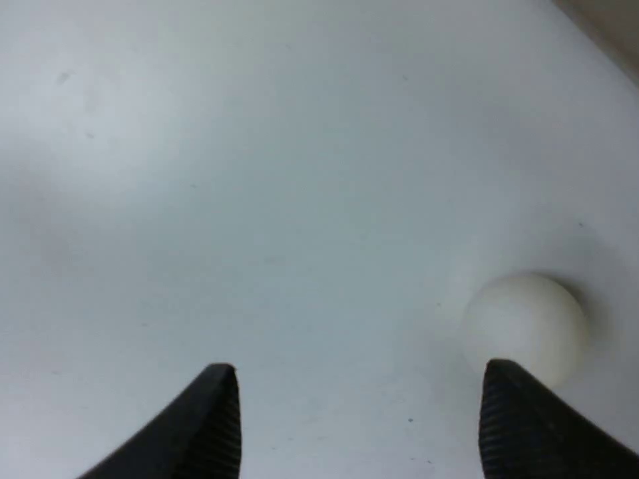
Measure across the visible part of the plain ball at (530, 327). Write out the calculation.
Physical size ≈ 3.9 cm
Edges: (464, 316), (588, 338)
Size in the image = √((588 - 464)² + (338 - 316)²) = 126 px
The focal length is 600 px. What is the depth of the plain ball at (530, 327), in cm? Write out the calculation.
Depth = focal length · physical size / size in the image = 600 · 3.9 / 126 = 18.6 cm
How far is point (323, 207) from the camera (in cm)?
22.0
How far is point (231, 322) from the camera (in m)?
0.226
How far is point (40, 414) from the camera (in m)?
0.230
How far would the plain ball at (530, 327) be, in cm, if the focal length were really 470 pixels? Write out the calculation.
Depth = focal length · physical size / size in the image = 470 · 3.9 / 126 = 14.5 cm
